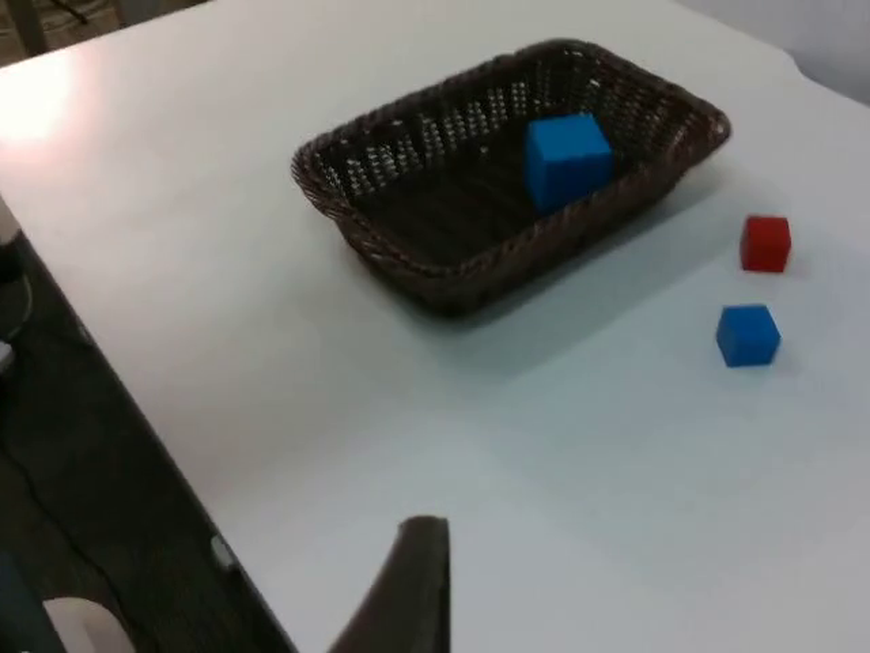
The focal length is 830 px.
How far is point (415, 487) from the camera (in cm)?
48.0
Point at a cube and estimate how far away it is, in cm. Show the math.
Position in the image: (566, 161)
Endpoints: (524, 175), (604, 137)
Size in the image = sqrt((604 - 524)**2 + (175 - 137)**2) = 89 px
Actual size ~ 6.6 cm
Depth = focal length * actual size / size in the image = 830 * 6.6 / 89 = 61.6 cm
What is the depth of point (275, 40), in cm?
87.2
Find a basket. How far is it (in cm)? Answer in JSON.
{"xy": [409, 264], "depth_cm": 52.6}
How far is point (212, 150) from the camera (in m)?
0.73
